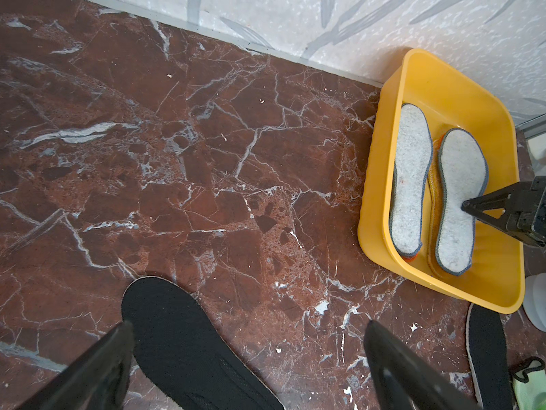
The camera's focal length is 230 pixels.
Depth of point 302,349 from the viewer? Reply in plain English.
The camera is separated from point 302,349 by 30 cm.
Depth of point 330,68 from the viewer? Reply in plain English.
The camera is separated from point 330,68 by 44 cm.
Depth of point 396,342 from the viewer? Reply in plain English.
The camera is separated from point 396,342 by 8 cm.
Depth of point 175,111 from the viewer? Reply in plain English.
The camera is separated from point 175,111 by 30 cm.
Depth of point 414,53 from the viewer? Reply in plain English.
The camera is separated from point 414,53 by 40 cm.
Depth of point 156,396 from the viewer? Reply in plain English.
The camera is separated from point 156,396 by 23 cm.
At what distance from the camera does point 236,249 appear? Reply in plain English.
From the lens, point 236,249 is about 29 cm away.
